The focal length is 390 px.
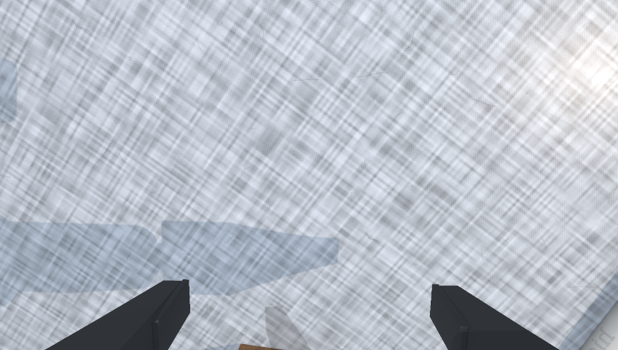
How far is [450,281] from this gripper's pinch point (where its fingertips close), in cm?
9.5

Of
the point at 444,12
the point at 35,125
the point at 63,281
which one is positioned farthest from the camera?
the point at 63,281

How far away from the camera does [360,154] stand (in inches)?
7.63

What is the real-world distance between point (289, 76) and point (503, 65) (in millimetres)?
99

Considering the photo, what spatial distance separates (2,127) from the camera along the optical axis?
0.201 metres

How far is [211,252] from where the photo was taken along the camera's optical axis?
0.211m

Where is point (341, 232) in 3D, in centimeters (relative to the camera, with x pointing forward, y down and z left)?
(20.4, 3.0, -1.7)

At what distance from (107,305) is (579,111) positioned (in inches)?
10.42

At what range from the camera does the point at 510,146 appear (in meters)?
0.189

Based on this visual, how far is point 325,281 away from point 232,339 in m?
0.065

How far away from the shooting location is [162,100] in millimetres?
193

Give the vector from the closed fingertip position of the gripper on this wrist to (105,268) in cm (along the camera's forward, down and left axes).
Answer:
(6.8, 0.5, 11.3)

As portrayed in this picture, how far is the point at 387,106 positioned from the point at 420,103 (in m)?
0.016

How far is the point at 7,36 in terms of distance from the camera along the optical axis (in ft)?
0.622

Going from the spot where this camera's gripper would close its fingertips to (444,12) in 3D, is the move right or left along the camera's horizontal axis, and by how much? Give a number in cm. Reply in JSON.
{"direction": "right", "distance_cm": 6.1}

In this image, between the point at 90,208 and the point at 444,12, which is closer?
the point at 444,12

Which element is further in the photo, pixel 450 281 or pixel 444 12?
pixel 450 281

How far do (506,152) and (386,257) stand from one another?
0.258 feet

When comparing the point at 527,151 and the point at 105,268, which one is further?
the point at 105,268

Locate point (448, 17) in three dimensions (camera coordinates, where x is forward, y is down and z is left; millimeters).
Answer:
(177, -71, -63)

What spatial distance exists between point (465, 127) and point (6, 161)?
9.22 inches

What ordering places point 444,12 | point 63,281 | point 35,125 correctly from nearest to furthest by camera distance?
point 444,12 → point 35,125 → point 63,281

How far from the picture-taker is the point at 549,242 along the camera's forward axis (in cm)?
19.9

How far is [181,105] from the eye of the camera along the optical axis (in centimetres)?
19.3

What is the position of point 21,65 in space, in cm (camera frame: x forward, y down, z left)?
(19.3, -5.4, 14.1)

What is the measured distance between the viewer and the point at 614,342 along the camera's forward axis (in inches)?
7.60
